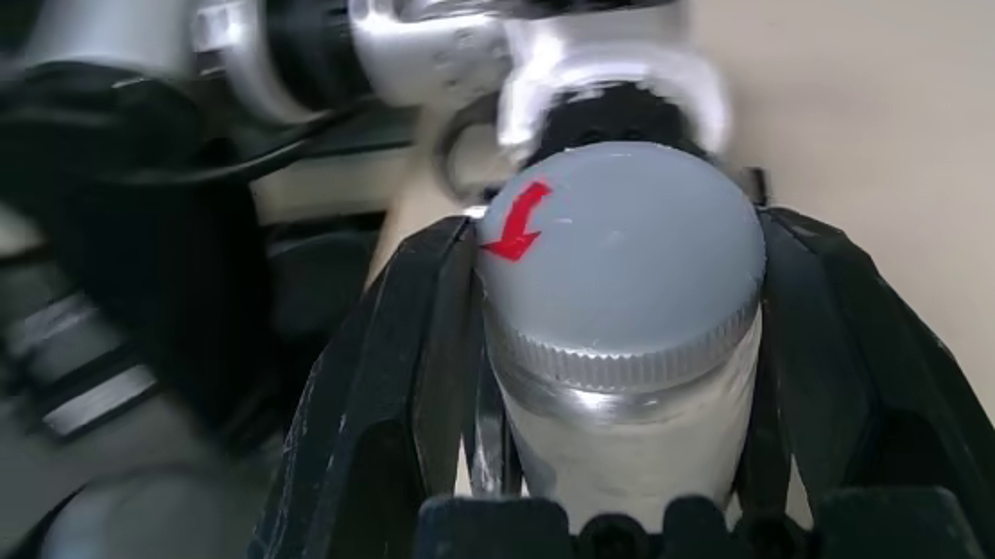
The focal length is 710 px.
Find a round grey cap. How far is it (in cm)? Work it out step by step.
Pixel: (624, 249)
Edge pixels: (479, 266), (762, 266)
Size in the image = 762 − 479 = 283 px
True size ≈ 4.8 cm
Distance from the camera = focal length × true size ÷ size in the image = 710 × 4.8 ÷ 283 = 12.0 cm
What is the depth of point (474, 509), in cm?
6.3
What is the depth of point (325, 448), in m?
0.08
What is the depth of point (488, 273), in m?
0.12
